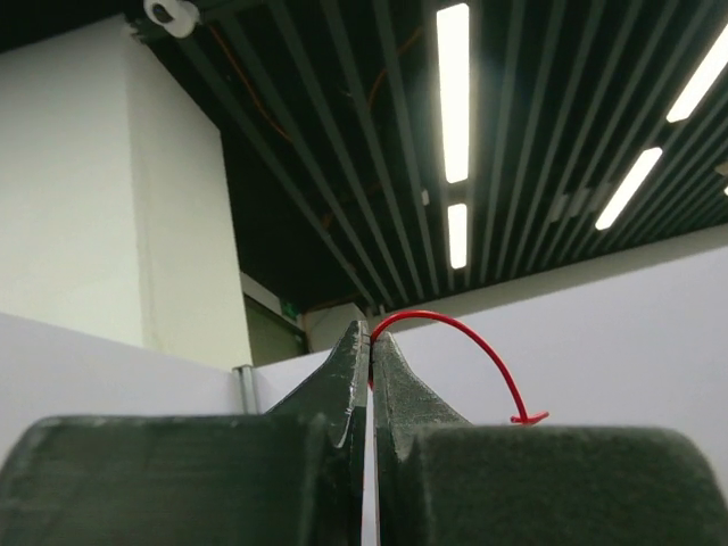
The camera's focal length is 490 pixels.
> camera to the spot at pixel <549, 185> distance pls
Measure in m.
3.137
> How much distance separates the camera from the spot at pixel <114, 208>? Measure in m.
1.181
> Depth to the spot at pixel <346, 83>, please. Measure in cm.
194.3
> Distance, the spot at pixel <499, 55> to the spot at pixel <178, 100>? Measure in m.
1.287
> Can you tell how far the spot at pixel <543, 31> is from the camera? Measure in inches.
76.1
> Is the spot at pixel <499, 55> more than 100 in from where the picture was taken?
no
